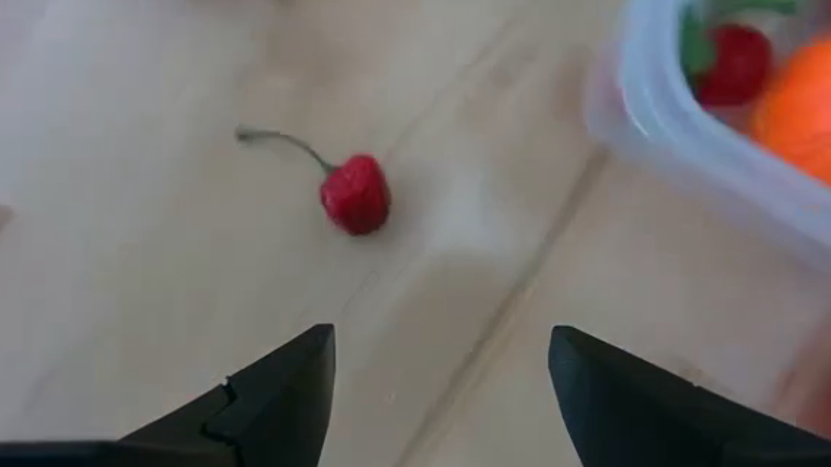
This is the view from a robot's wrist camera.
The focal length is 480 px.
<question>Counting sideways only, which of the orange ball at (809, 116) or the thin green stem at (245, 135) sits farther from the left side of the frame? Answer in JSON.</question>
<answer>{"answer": "the orange ball"}</answer>
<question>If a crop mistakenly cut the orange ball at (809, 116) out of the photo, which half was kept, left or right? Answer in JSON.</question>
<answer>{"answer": "left"}</answer>
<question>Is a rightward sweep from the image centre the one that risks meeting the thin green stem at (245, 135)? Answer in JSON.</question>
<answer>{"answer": "no"}</answer>
